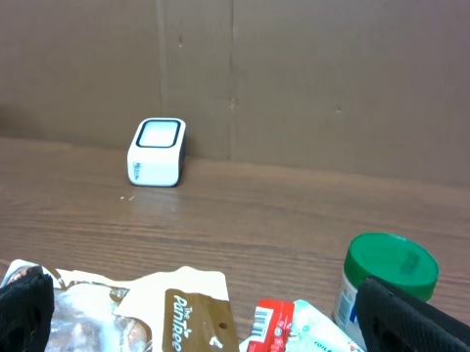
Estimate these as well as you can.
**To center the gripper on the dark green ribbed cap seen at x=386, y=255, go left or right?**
Right.

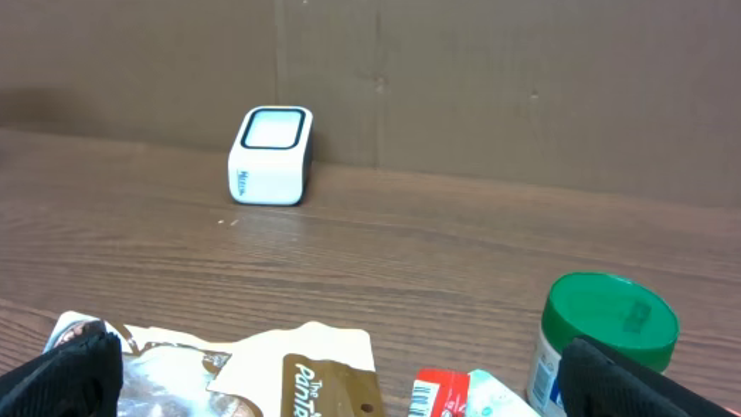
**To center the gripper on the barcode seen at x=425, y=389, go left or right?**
Right.

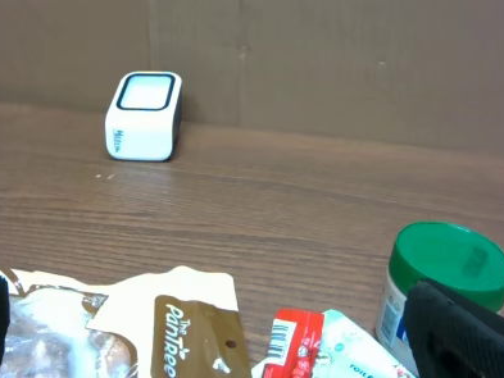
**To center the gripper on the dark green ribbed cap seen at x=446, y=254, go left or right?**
Right.

